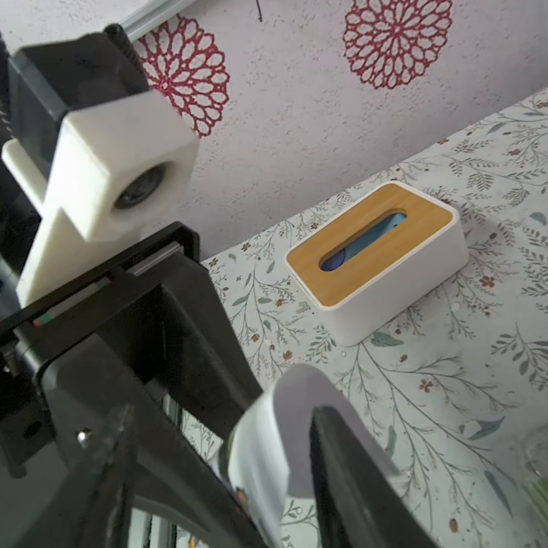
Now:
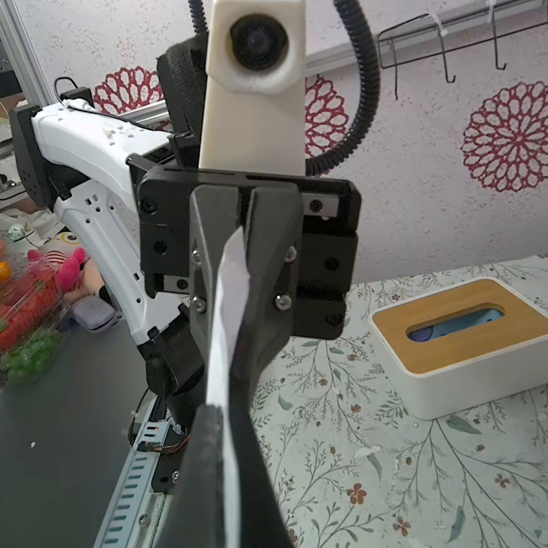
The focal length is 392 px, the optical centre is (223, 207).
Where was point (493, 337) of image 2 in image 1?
[398, 244]
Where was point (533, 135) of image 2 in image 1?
[409, 21]
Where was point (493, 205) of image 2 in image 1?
[389, 104]
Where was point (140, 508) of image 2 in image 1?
hidden
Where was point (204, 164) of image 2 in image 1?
moved
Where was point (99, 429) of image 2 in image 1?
[43, 462]
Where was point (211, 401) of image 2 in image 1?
moved
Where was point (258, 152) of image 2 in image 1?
moved
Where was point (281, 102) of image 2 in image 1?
moved
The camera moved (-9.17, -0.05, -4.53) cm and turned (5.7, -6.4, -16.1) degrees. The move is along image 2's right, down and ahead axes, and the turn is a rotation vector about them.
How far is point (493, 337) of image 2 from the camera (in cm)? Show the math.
In image 1: (398, 244)
Lens distortion: small, but non-square pixels can throw off triangulation
Estimated depth ≈ 44.2 cm
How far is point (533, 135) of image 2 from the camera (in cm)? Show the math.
In image 1: (409, 21)
Lens distortion: small, but non-square pixels can throw off triangulation
Estimated depth ≈ 64.1 cm
